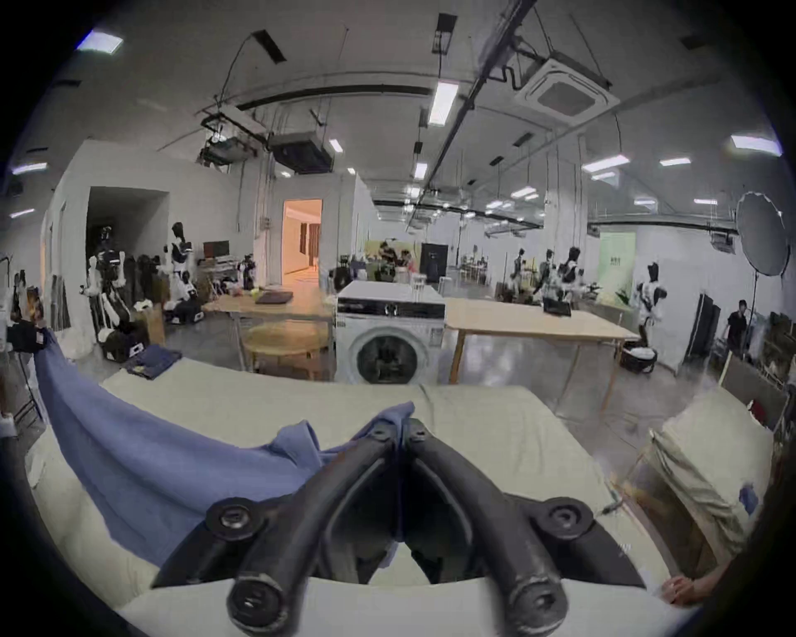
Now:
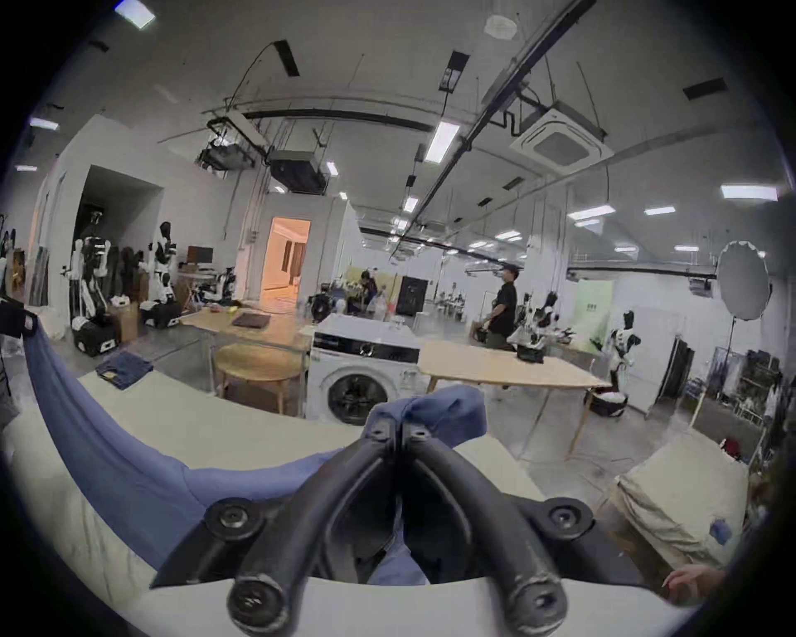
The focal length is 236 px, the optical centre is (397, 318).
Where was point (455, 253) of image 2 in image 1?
[473, 215]
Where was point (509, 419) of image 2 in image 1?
[541, 376]
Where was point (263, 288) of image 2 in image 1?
[283, 273]
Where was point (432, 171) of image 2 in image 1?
[438, 134]
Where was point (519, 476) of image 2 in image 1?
[555, 426]
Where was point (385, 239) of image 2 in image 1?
[400, 209]
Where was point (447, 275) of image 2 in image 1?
[466, 239]
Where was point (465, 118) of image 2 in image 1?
[463, 77]
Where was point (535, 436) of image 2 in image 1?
[568, 394]
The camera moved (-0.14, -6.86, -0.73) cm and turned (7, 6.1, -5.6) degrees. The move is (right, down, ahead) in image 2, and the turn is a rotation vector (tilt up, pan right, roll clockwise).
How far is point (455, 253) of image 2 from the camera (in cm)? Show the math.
In image 1: (473, 215)
Lens distortion: too large to triangulate
Depth by eye ~ 792.7 cm
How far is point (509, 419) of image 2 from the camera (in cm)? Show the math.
In image 1: (541, 376)
Lens distortion: too large to triangulate
Depth by eye ~ 230.6 cm
